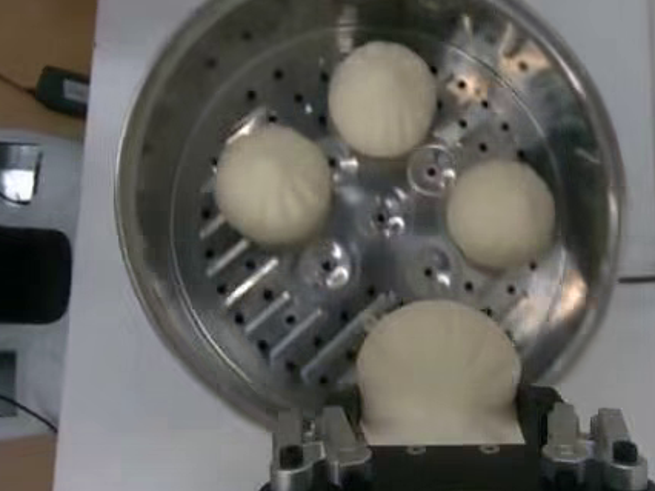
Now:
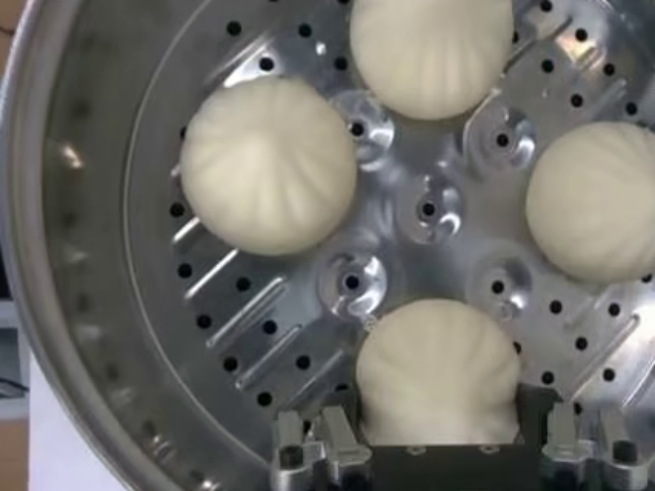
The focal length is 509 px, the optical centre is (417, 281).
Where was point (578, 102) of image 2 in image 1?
[484, 148]
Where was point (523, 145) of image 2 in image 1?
[447, 175]
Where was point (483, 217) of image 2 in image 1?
[419, 223]
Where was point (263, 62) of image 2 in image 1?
[270, 117]
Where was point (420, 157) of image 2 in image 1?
[374, 182]
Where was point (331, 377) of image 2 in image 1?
[310, 330]
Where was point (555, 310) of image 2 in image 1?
[468, 288]
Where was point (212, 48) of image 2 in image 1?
[236, 107]
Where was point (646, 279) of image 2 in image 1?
[532, 267]
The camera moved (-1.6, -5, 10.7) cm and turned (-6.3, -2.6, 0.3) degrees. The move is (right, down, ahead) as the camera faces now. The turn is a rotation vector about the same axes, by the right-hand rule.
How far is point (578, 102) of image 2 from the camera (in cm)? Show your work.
In image 1: (484, 148)
Lens distortion: small
With the camera's turn undone = (484, 148) rotated by (6.3, 2.6, -0.3) degrees = (510, 85)
Parallax in x = 510 − 578 = -68 px
Pixels from centre = 510 − 417 = 93 px
Depth = (focal length × move right − pixels from centre × move ahead) ÷ parallax = (509 × (-1.6) − 93 × 10.7) ÷ (-68) = (-814.4 − 995.1) ÷ (-68) = -1809.5 ÷ (-68) = 26.6 cm
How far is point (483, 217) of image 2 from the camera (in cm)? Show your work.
In image 1: (419, 223)
Lens distortion: small
With the camera's turn undone = (419, 223) rotated by (6.3, 2.6, -0.3) degrees = (442, 165)
Parallax in y = 165 − 217 = -52 px
Pixels from centre = 165 − 281 = -116 px
Depth = (focal length × move down − pixels from centre × move ahead) ÷ parallax = (509 × (-5) − (-116) × 10.7) ÷ (-52) = (-2545 − (-1241.2)) ÷ (-52) = -1303.8 ÷ (-52) = 25.1 cm
